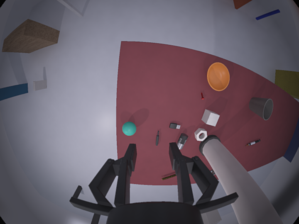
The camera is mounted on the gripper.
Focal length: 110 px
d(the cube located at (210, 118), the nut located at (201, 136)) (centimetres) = 8.6
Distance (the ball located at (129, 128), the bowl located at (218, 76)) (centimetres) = 32.4
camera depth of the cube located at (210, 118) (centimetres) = 31.1
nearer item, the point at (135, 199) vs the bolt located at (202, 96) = bolt located at (202, 96)
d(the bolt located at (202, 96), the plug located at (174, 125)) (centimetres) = 12.8
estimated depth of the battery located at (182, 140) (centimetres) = 34.8
